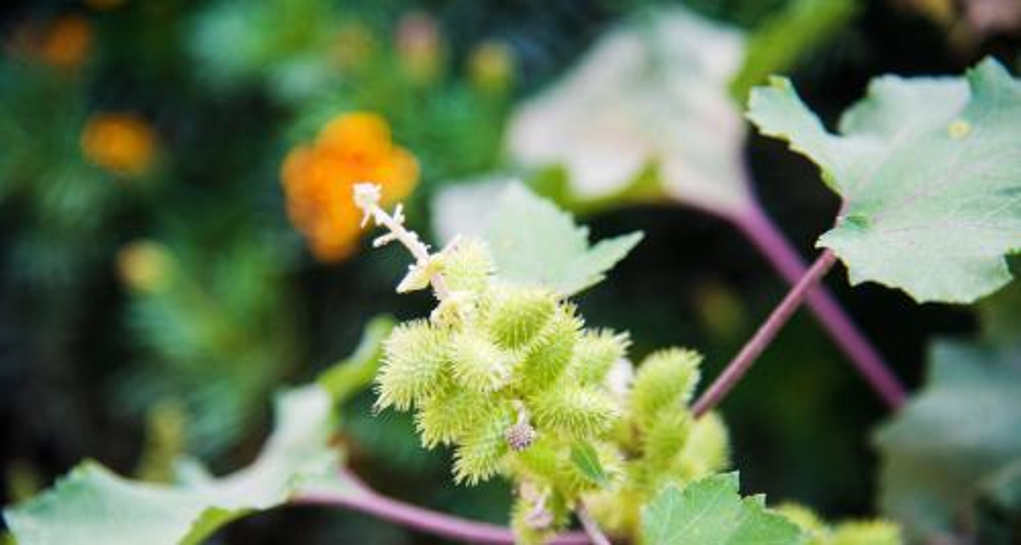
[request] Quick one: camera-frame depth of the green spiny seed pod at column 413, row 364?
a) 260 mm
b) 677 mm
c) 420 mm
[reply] a
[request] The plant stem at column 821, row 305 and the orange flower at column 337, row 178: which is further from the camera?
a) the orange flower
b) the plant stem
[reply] a
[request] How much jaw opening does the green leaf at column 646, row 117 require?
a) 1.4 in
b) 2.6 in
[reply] b
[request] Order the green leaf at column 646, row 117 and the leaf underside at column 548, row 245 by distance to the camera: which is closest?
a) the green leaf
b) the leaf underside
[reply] b
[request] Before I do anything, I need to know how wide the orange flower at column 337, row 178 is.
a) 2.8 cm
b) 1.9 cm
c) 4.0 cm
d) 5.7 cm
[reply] c
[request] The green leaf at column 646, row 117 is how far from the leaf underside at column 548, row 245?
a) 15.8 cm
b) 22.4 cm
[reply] a
